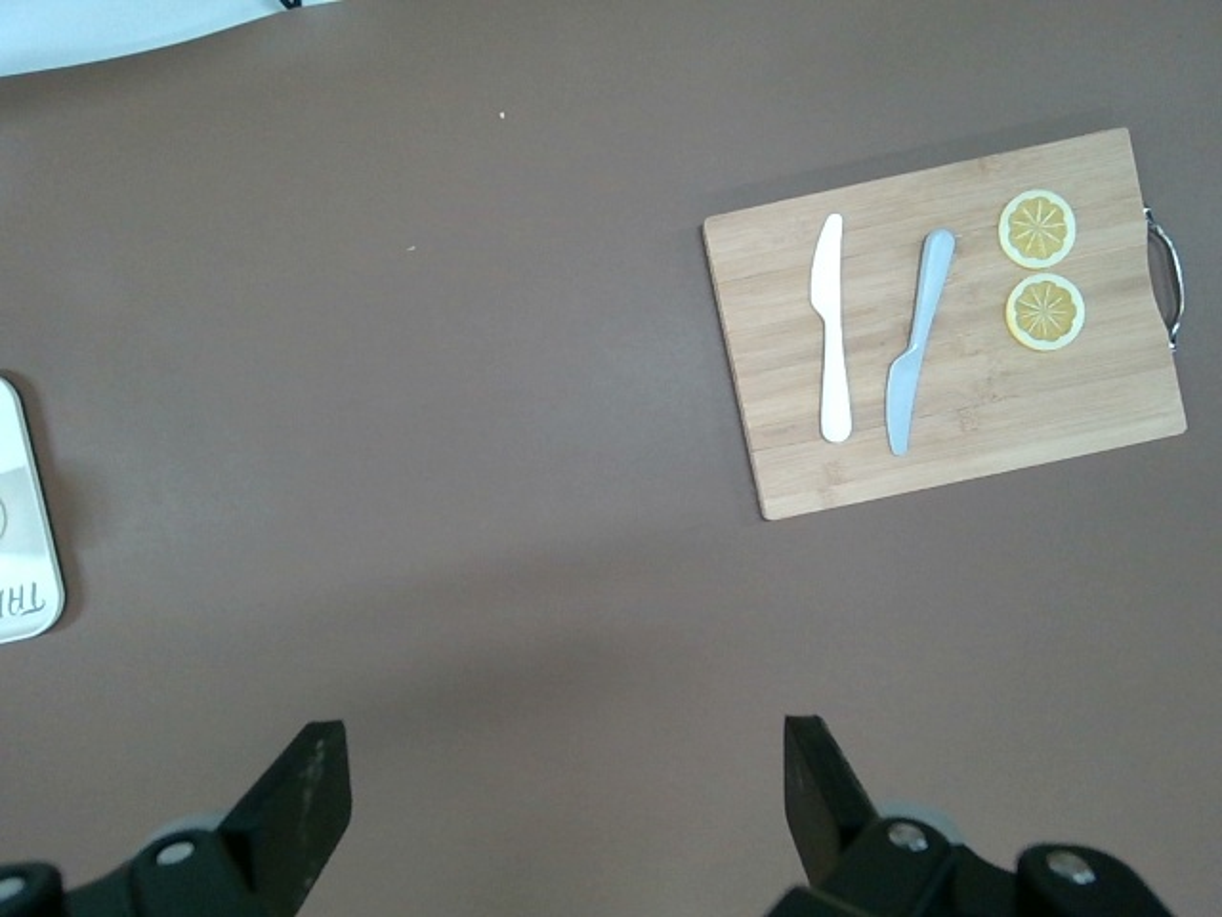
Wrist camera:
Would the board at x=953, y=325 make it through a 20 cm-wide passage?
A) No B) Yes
A
